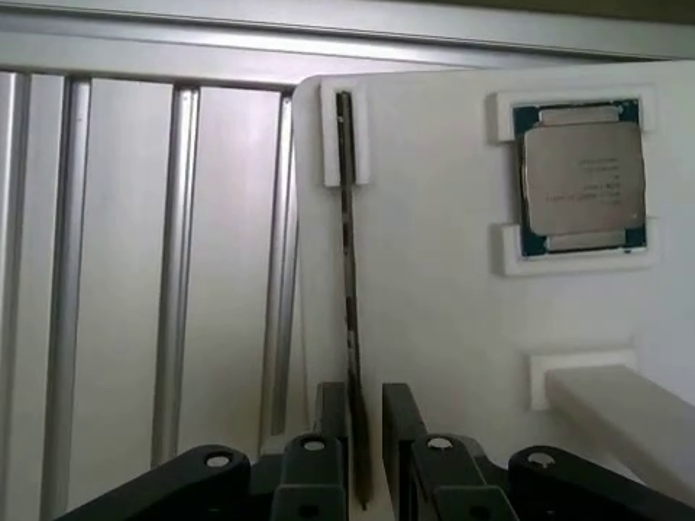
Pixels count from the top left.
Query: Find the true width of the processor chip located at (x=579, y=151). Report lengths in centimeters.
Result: About 4.3 cm
